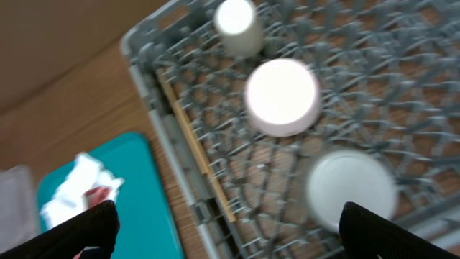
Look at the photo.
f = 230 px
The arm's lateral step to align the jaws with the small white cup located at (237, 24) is 0.012 metres right.
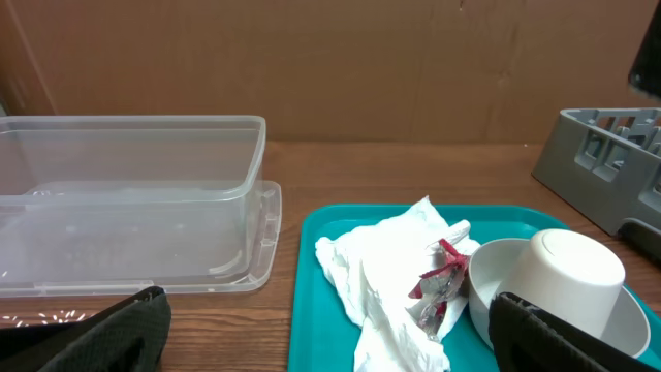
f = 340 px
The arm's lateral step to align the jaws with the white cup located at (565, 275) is 0.152 metres right.
